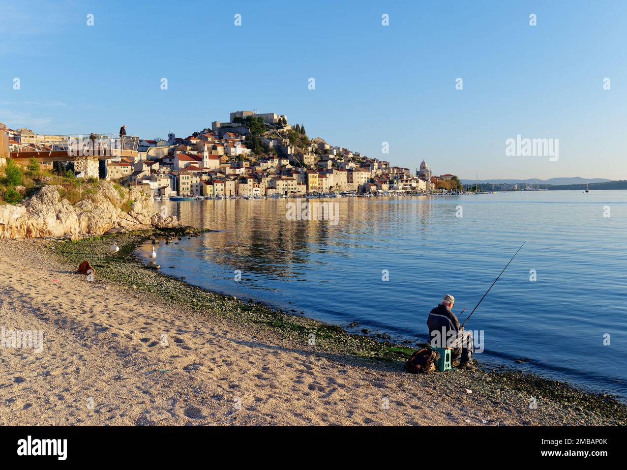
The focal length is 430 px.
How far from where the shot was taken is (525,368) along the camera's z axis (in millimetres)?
9919

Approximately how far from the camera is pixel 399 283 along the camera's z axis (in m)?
19.2

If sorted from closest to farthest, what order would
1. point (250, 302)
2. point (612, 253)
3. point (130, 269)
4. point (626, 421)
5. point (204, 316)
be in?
point (626, 421) < point (204, 316) < point (250, 302) < point (130, 269) < point (612, 253)

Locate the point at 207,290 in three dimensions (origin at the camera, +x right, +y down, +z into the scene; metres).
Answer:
(-4.37, 2.28, 17.88)

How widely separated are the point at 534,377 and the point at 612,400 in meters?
1.41

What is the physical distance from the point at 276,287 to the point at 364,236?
828 inches

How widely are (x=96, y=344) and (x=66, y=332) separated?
125 centimetres

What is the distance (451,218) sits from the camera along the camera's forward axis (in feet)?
201

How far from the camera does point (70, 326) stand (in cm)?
1006

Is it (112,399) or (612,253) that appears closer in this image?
(112,399)

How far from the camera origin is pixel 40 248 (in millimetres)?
23615

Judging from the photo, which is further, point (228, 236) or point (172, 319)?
point (228, 236)

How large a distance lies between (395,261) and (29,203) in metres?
23.3

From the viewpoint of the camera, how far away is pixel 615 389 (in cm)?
887

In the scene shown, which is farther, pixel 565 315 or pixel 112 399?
pixel 565 315

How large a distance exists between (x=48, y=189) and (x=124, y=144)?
5.71 metres

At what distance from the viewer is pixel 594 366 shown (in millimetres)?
10103

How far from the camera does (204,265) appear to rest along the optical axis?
24.2 meters

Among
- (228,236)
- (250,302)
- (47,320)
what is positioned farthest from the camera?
(228,236)

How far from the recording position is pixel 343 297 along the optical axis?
16.9 meters

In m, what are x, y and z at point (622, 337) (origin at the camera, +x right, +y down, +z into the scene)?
(8.62, 2.84, 12.12)

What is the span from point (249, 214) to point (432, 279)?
51851 mm

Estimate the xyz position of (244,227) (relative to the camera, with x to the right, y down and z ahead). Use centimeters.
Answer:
(-735, -75, 4639)
